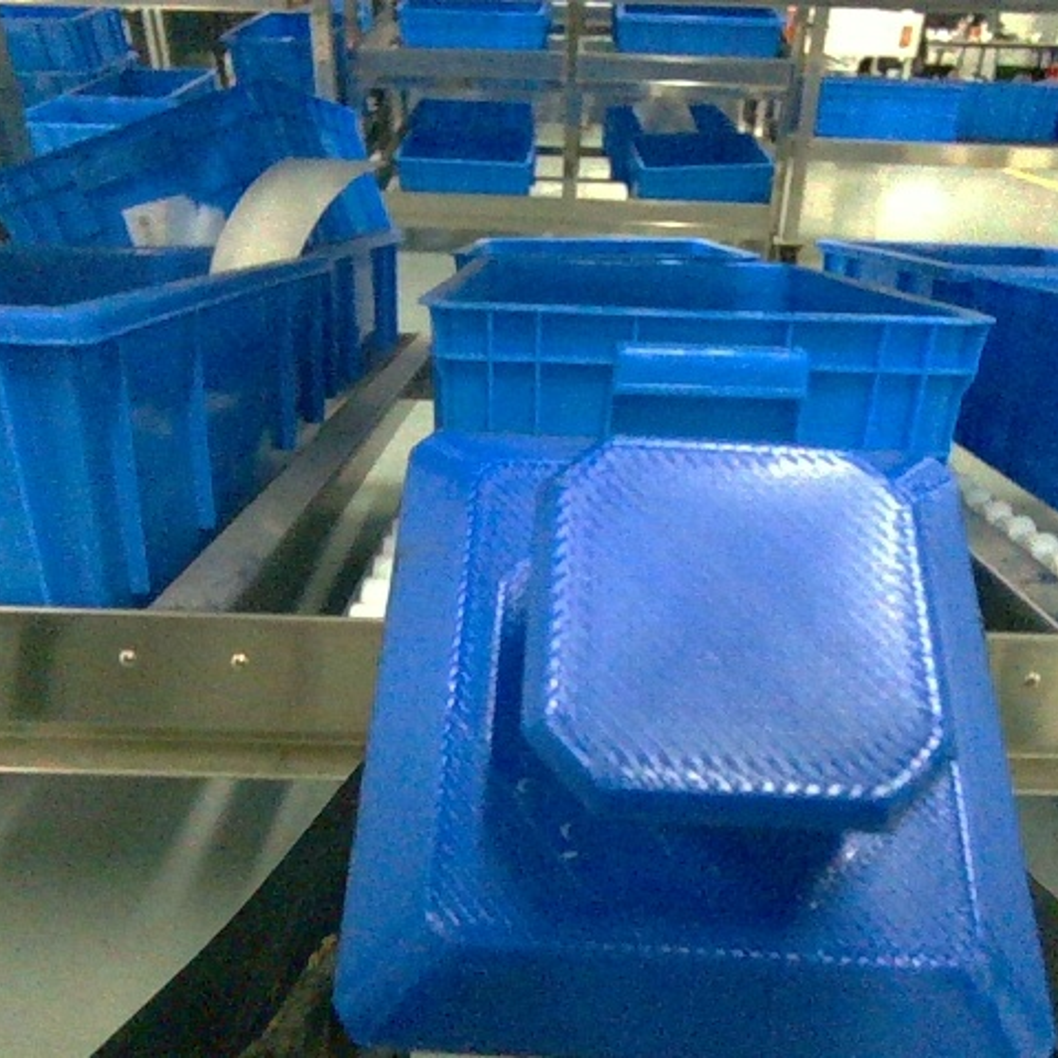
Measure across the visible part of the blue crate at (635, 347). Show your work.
Real size ≈ 30.3 cm
Opposite edges: (435, 337), (974, 365)
Size in pixels = sqrt((974 - 435)^2 + (365 - 337)^2) = 540 px
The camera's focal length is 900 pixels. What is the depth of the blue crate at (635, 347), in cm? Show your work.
Distance = focal length * real size / size in pixels = 900 * 30.3 / 540 = 50.5 cm
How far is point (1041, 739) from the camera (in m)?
0.487
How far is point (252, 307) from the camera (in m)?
0.627
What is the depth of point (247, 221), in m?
0.804
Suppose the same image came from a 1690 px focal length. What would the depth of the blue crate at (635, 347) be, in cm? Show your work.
Distance = focal length * real size / size in pixels = 1690 * 30.3 / 540 = 94.8 cm
